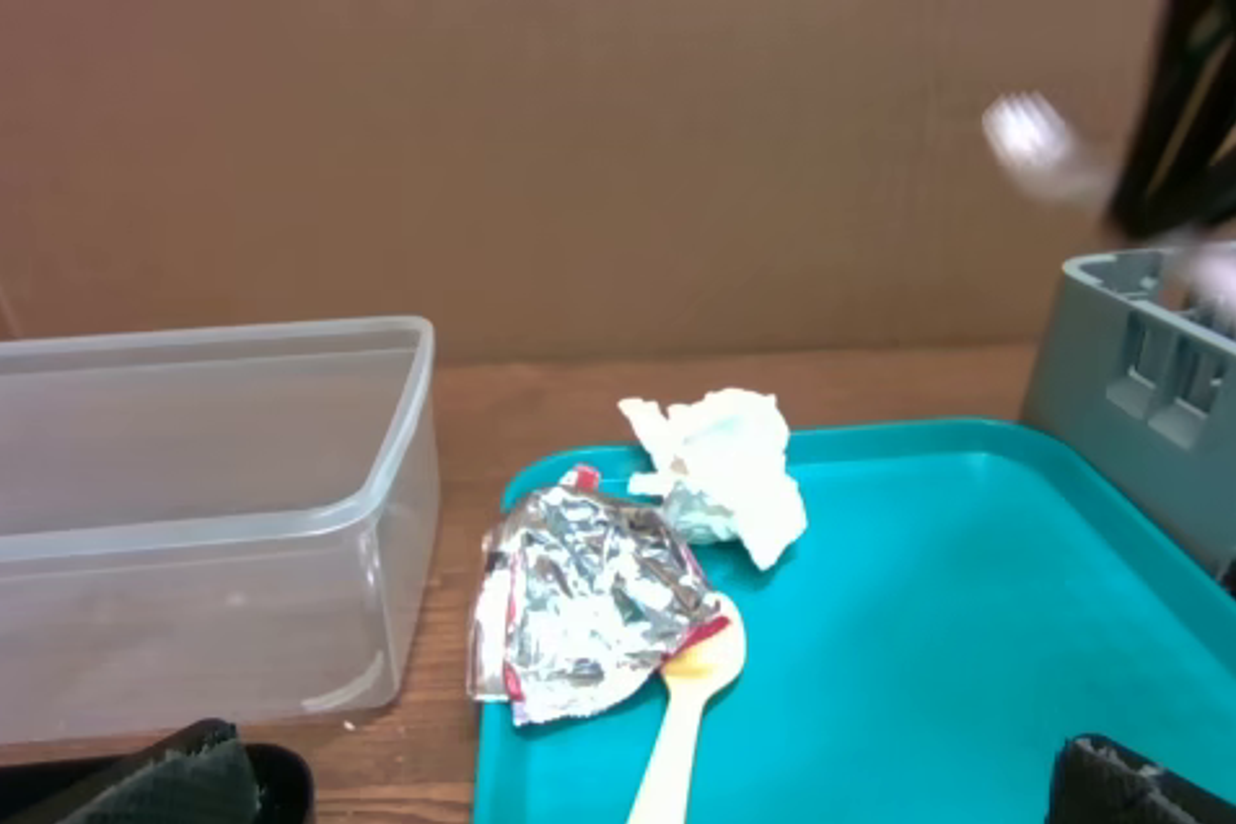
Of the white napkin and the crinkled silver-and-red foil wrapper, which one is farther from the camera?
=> The white napkin.
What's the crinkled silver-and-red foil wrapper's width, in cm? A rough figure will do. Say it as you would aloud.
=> Nine centimetres.
